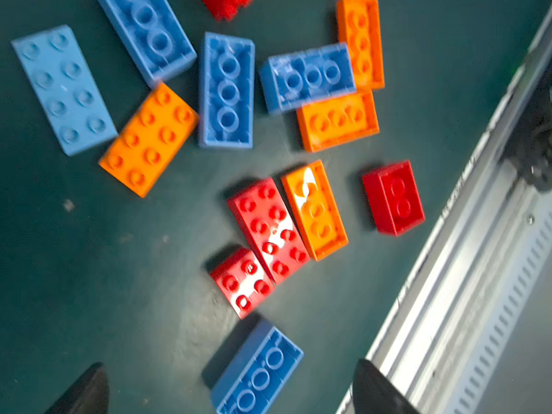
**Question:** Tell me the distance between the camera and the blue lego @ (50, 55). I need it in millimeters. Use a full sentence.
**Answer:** The blue lego @ (50, 55) is at a depth of 178 mm.

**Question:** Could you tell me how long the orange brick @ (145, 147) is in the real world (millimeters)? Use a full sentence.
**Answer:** The overall length of the orange brick @ (145, 147) works out to 63 mm.

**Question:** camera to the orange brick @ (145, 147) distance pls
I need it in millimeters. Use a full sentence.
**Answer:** From the lens, the orange brick @ (145, 147) is about 197 mm away.

